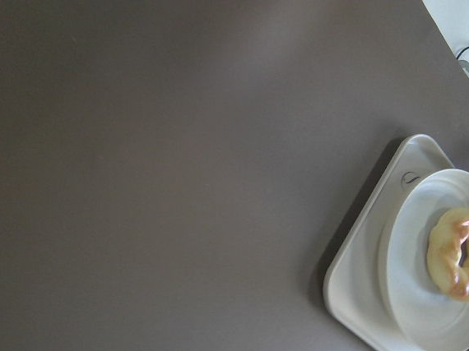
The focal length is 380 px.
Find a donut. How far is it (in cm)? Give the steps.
Pixel: (464, 279)
Opposite edges: (457, 300), (468, 209)
Size in the image = √((468 - 457)² + (300 - 209)²) = 92 px
Physical size ≈ 9.9 cm
Distance = focal length × physical size / size in the image = 380 × 9.9 / 92 = 40.9 cm
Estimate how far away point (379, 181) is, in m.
0.369
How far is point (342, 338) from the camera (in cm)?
34.8
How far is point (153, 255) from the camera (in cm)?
25.5
